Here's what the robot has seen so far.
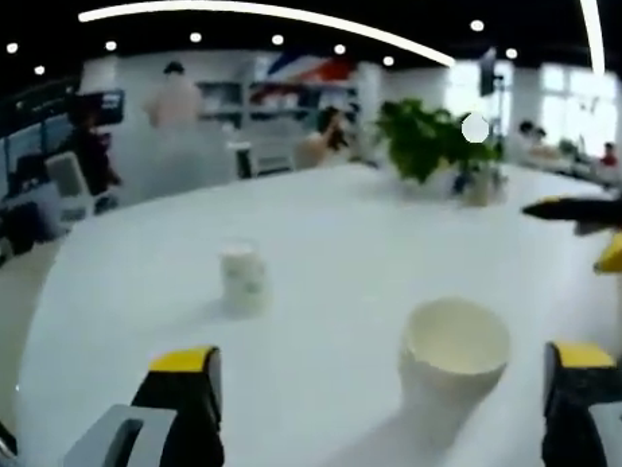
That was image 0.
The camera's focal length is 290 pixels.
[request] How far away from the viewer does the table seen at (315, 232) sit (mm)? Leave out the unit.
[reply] 604
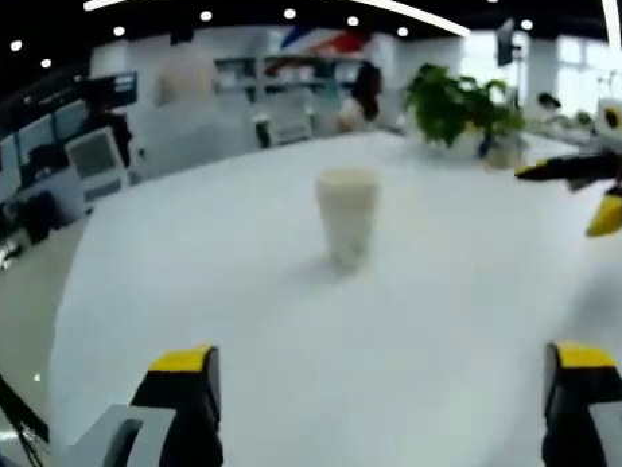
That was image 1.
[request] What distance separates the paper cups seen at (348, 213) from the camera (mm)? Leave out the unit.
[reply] 304
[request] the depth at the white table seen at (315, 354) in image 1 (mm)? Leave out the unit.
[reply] 246
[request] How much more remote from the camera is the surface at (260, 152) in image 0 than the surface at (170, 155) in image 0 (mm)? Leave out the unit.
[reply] 1903
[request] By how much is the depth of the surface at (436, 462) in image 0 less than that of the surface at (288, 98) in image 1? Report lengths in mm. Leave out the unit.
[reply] 2793
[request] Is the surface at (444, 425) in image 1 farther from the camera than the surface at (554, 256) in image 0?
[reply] no
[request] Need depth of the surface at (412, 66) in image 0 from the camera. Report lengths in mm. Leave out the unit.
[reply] 5478
